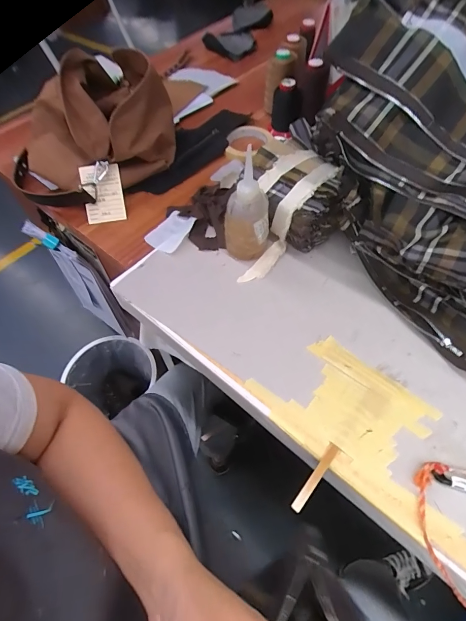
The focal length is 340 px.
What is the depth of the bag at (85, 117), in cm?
60.4
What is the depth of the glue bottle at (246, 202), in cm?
49.7
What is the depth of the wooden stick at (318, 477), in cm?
36.5
